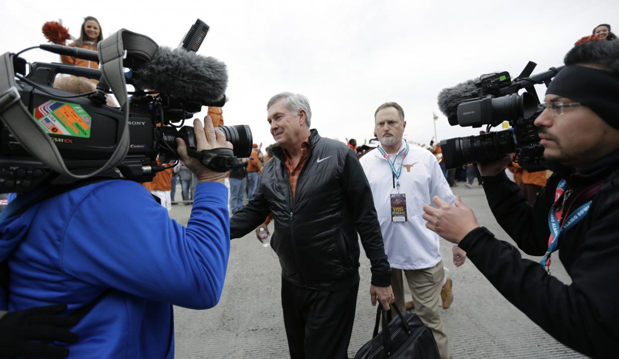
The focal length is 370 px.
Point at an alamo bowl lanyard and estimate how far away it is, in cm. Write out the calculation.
Pixel: (559, 225)
Edges: (546, 269), (567, 184)
Size in the image = √((567 − 546)² + (269 − 184)²) = 88 px
Physical size ≈ 20.5 cm
Depth = focal length × physical size / size in the image = 370 × 20.5 / 88 = 86.2 cm
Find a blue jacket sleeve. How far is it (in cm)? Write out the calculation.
Pixel: (149, 244)
Edges: (66, 231), (228, 256)
Size in the image = √((228 − 66)² + (256 − 231)²) = 164 px
Physical size ≈ 30.5 cm
Depth = focal length × physical size / size in the image = 370 × 30.5 / 164 = 68.8 cm
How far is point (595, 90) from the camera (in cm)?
73.8
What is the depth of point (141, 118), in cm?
78.1
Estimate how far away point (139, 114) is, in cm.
78.5
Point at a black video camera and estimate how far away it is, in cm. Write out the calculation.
Pixel: (493, 115)
Edges: (442, 150), (561, 67)
Size in the image = √((561 − 442)² + (150 − 67)²) = 145 px
Physical size ≈ 39.0 cm
Depth = focal length × physical size / size in the image = 370 × 39.0 / 145 = 99.5 cm
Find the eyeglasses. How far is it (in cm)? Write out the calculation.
Pixel: (559, 106)
Edges: (543, 107), (581, 104)
Size in the image = √((581 − 543)² + (107 − 104)²) = 38 px
Physical size ≈ 8.2 cm
Depth = focal length × physical size / size in the image = 370 × 8.2 / 38 = 79.8 cm
